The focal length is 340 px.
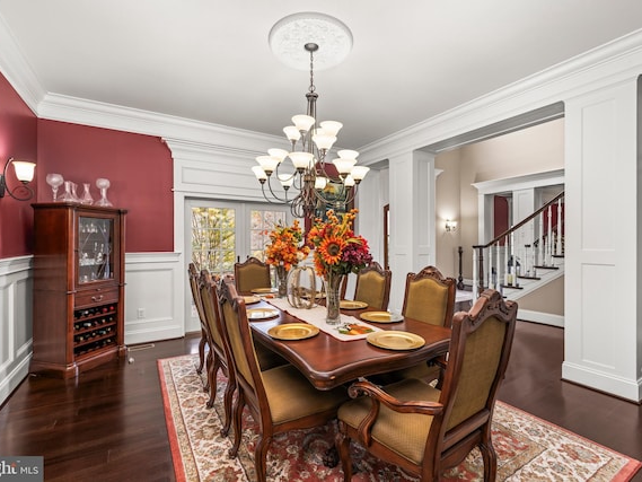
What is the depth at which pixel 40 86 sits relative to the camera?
3319mm

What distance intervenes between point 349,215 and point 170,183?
3.15 metres

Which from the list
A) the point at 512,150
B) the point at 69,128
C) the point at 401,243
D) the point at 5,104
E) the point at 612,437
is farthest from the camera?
the point at 512,150

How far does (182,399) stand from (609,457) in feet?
9.24

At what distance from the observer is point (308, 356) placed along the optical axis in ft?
5.37

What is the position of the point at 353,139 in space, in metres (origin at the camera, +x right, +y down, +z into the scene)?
(0.48, -1.49, 4.98)

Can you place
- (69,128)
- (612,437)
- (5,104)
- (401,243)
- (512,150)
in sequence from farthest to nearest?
(512,150) > (401,243) > (69,128) > (5,104) > (612,437)

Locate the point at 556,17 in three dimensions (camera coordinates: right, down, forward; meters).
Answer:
(1.60, -1.51, 2.27)

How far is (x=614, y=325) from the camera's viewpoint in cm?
265

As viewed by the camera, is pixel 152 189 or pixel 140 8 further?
pixel 152 189

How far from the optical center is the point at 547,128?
6.59m

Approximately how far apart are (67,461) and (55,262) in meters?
1.86

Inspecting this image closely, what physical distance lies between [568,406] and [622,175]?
1.81m

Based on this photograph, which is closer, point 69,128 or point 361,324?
point 361,324

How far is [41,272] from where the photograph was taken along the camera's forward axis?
3173 mm

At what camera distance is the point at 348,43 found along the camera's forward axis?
2450 mm

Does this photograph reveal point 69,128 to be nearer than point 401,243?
Yes

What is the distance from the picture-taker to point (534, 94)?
10.3ft

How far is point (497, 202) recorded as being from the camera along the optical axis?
849 cm

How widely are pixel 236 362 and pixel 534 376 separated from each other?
2.73 metres

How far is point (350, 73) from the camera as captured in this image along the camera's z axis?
3.05 metres

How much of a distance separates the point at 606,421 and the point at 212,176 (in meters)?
4.60

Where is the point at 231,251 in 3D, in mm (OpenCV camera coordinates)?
(-1260, 143, 4825)
